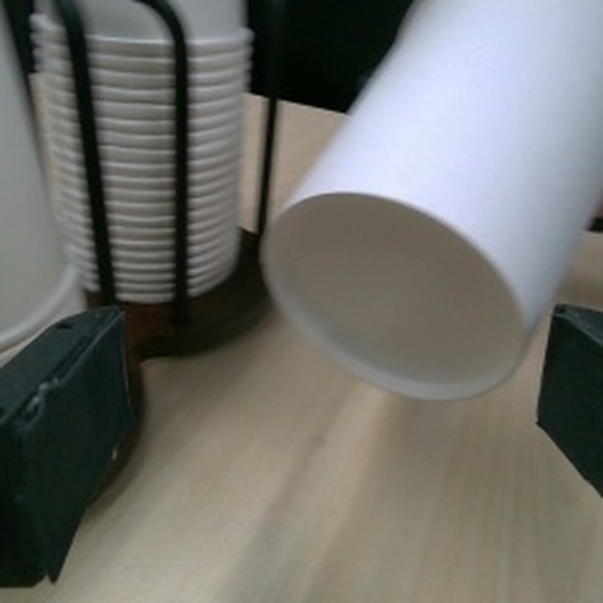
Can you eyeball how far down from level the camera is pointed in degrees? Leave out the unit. 35
